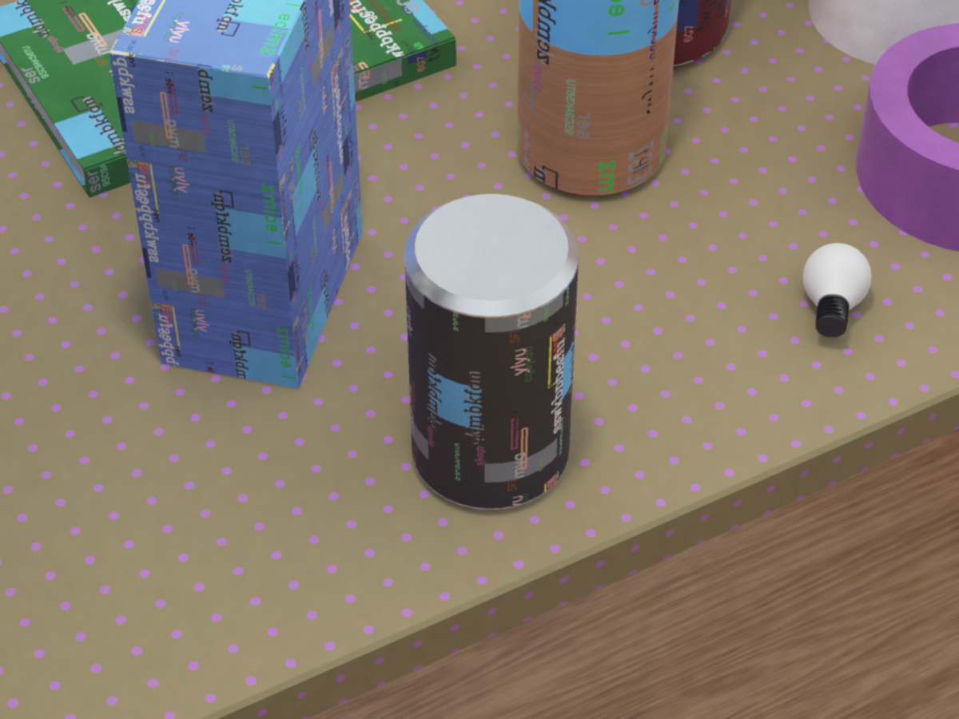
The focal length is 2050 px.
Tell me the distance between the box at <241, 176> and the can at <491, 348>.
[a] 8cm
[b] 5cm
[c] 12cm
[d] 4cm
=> c
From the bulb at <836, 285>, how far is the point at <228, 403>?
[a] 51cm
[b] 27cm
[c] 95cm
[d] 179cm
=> b
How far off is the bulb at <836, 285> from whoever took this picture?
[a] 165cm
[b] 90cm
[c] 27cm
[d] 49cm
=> b
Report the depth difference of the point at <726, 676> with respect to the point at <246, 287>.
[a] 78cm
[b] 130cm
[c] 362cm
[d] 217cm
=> a
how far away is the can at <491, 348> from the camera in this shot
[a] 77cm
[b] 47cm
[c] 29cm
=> a
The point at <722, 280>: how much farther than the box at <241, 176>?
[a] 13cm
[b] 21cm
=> a
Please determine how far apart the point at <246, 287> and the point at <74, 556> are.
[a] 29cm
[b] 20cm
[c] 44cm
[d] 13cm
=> d
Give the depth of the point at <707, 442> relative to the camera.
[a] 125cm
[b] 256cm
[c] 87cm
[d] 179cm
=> c
